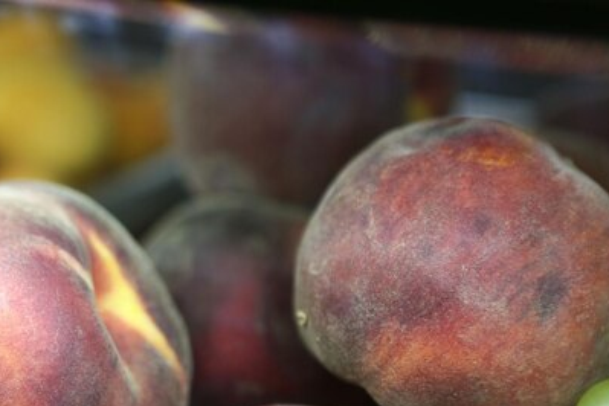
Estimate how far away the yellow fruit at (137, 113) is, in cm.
58.8
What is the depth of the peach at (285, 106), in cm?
50.2
